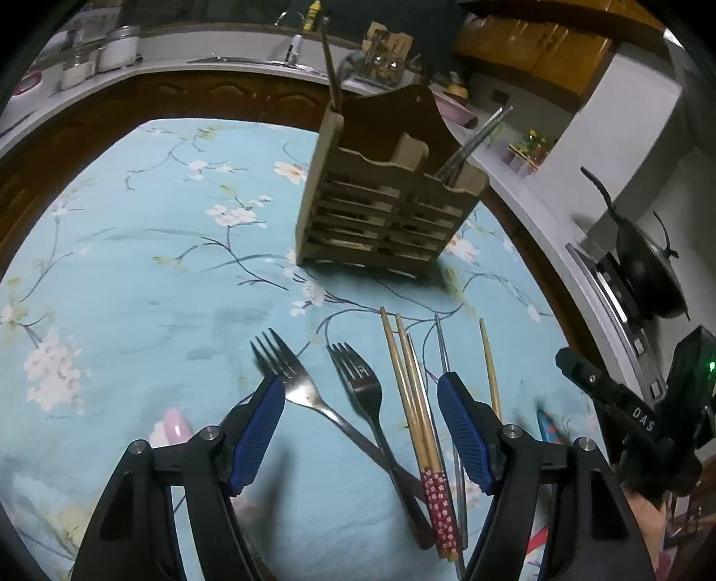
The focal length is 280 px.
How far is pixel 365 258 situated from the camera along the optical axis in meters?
0.26

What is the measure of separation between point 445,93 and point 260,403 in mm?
2086

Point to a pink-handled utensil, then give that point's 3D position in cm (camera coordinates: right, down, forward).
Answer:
[172, 424], at (-11.6, 7.8, 13.6)

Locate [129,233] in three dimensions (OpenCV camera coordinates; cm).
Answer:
(-22.4, -6.8, 20.4)

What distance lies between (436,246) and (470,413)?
198mm

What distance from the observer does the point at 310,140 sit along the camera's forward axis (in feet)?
1.51

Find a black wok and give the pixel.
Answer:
(648,272)

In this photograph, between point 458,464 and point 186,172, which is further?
point 186,172

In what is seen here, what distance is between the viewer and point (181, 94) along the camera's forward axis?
0.85 meters

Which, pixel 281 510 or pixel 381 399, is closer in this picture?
pixel 281 510

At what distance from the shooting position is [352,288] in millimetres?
260

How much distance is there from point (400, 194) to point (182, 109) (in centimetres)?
141.5

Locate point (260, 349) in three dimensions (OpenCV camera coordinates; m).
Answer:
(-0.068, 0.035, 0.192)

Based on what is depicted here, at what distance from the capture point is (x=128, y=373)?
5.51 inches

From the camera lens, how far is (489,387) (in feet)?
0.80

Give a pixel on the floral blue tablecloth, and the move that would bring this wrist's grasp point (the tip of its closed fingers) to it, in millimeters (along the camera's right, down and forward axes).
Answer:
(134, 267), offset (-193, -64, 55)

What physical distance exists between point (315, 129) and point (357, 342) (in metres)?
1.32

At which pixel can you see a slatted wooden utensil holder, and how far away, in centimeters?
[384,214], 21.7 centimeters

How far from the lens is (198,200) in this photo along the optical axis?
0.26 metres

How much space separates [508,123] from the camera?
1.23 metres

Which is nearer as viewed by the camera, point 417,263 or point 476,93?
point 417,263
